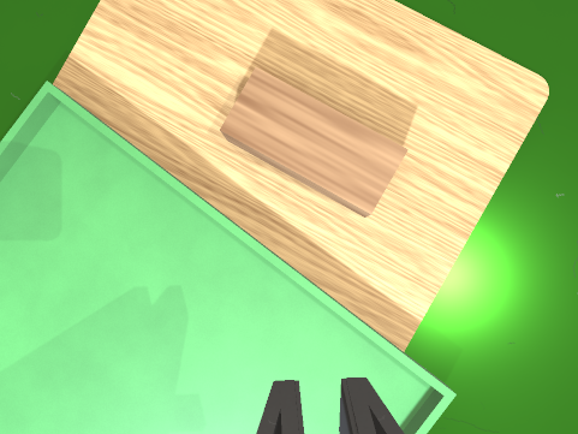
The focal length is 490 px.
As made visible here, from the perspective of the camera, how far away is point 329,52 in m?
0.285

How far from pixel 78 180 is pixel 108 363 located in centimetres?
10.7

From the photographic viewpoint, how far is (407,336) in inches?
10.73

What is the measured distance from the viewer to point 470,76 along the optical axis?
281 millimetres

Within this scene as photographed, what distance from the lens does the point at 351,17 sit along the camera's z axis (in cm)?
28.6

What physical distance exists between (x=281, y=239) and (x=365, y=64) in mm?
112

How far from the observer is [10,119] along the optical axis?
290 millimetres

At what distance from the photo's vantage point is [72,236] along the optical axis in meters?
0.279

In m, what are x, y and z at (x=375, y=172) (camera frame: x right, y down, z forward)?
(0.045, -0.023, 0.253)

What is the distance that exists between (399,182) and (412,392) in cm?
11.7

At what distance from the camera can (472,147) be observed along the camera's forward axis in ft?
0.913

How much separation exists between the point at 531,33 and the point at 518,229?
0.367ft

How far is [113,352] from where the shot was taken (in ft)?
0.898

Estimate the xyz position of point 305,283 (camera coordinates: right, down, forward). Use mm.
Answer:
(9, 35, 257)
